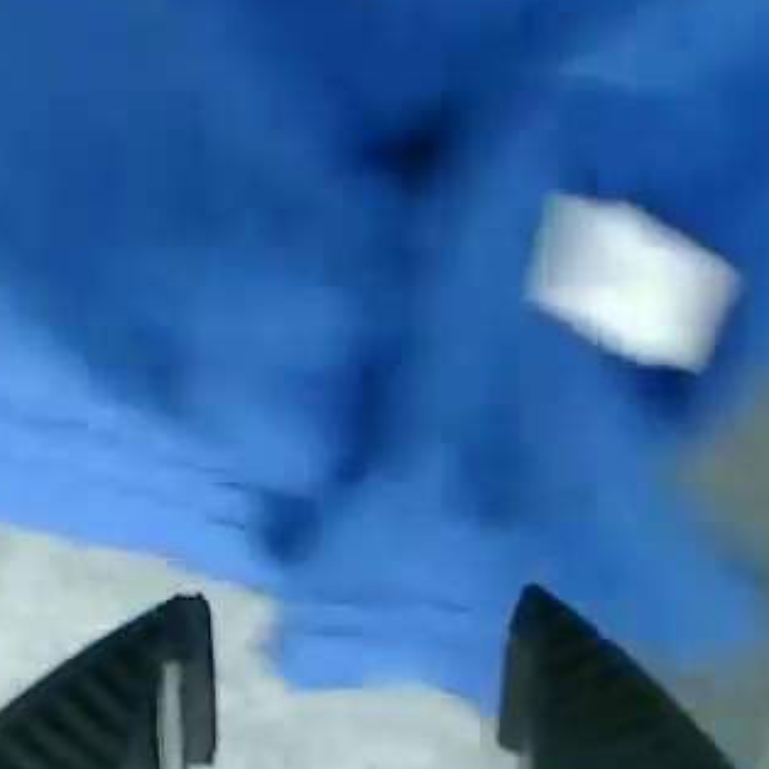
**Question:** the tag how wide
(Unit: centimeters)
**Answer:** 1.9

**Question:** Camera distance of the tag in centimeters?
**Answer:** 16.1

